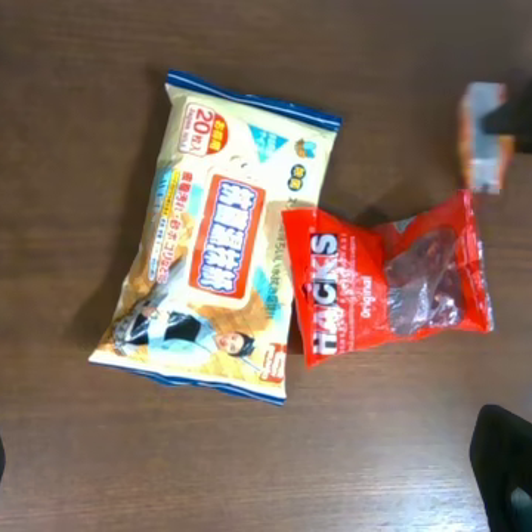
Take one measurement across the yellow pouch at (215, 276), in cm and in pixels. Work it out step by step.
True span ≈ 21.7 cm
Edges: (186, 383), (264, 98)
Span in the image = √((264 − 186)² + (383 − 98)²) = 295 px
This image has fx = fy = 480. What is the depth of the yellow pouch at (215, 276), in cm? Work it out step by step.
Distance = focal length × true span / span in the image = 480 × 21.7 / 295 = 35.3 cm
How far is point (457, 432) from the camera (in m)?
0.372
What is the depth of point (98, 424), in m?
0.340
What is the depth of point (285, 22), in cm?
40.6
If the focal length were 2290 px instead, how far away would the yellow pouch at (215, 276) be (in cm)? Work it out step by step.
Distance = focal length × true span / span in the image = 2290 × 21.7 / 295 = 168.5 cm
